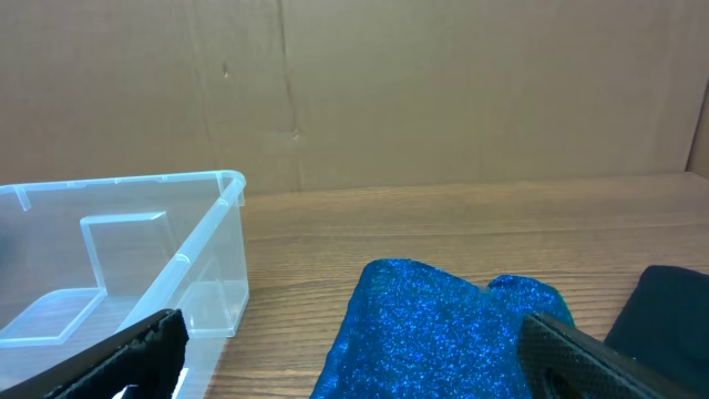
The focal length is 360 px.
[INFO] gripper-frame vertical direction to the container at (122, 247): Down
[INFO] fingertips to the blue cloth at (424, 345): Right 54 millimetres, down 141 millimetres and forward 128 millimetres
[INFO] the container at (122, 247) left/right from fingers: Left 248 millimetres
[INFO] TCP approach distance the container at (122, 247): 254 millimetres
